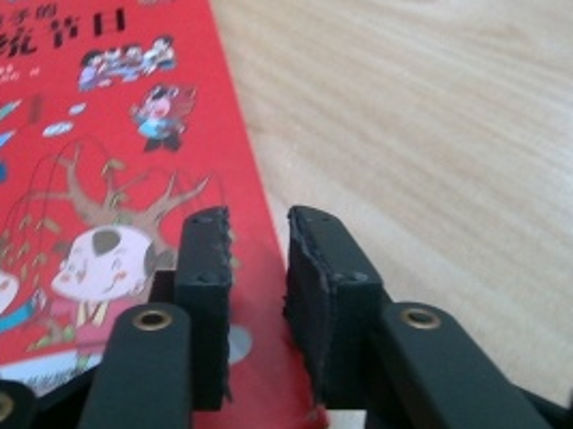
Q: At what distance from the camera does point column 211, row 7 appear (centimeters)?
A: The depth is 18 centimeters.
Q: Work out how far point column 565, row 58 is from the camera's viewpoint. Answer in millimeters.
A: Its depth is about 175 millimeters.
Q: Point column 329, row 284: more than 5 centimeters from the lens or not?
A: yes
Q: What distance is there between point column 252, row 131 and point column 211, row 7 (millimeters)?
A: Somewhere around 59 millimeters.
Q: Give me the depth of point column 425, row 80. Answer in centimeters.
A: Approximately 17 centimeters.
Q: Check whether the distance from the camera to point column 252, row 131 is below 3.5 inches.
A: no
